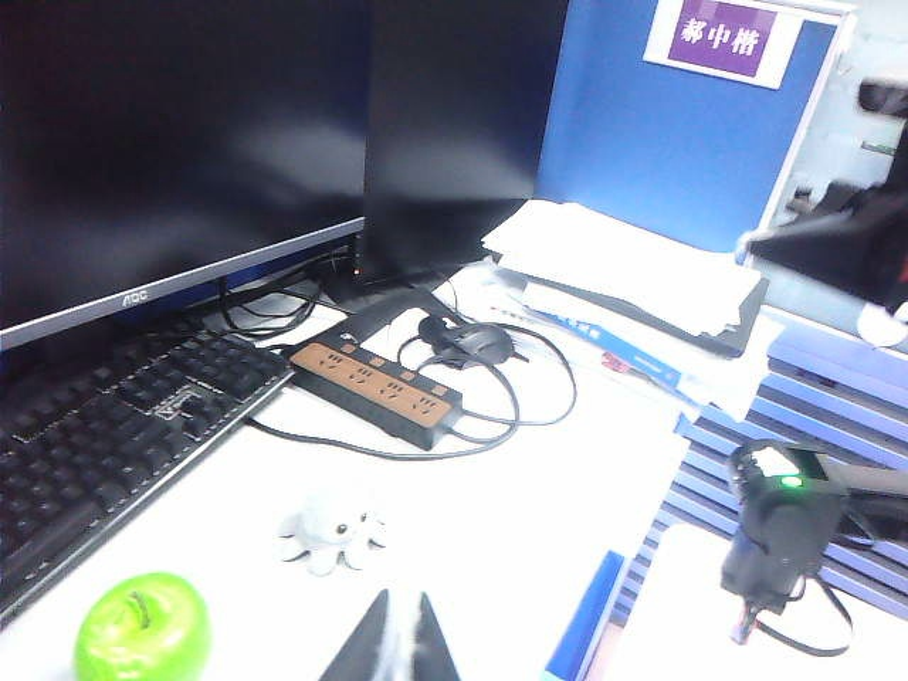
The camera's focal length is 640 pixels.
In the photo, the green apple located at (146, 632) is found to the left of the gripper.
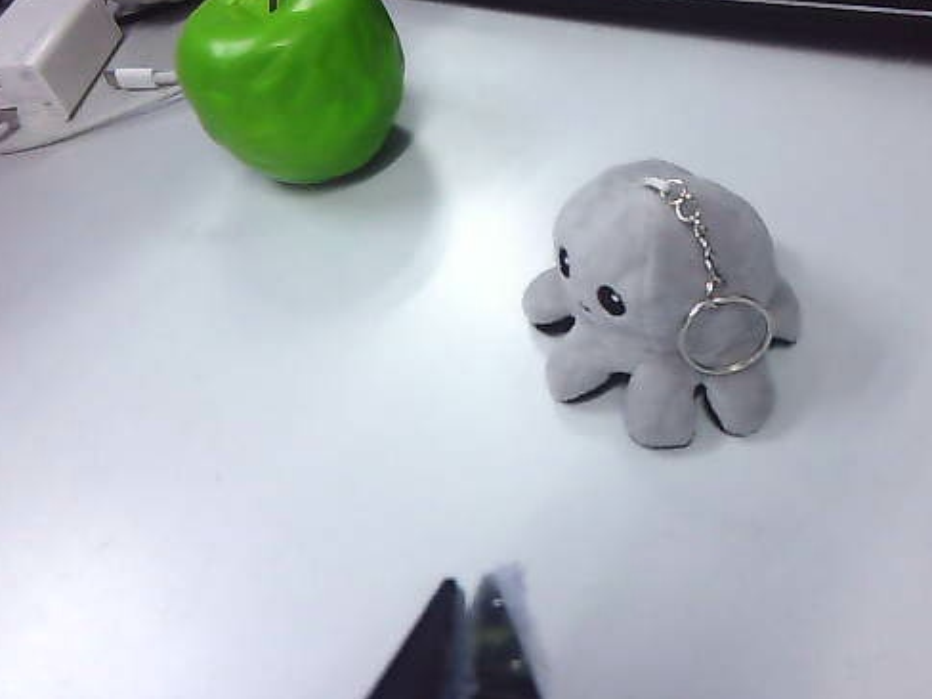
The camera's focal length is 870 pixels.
In the photo, the octopus located at (623, 285) is found to the right of the gripper.
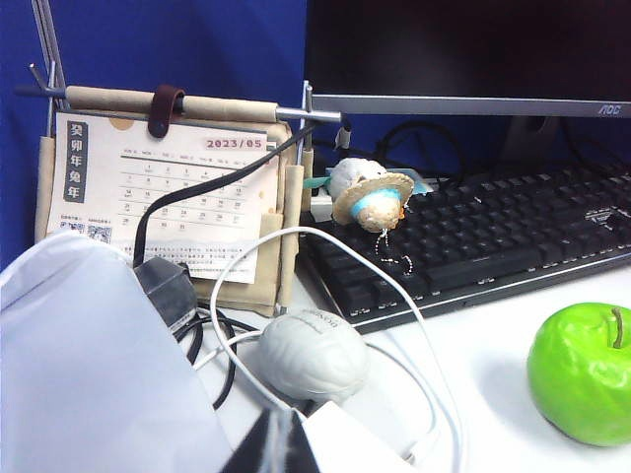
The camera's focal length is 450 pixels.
In the photo, the green apple located at (579, 360) is found to the right of the gripper.
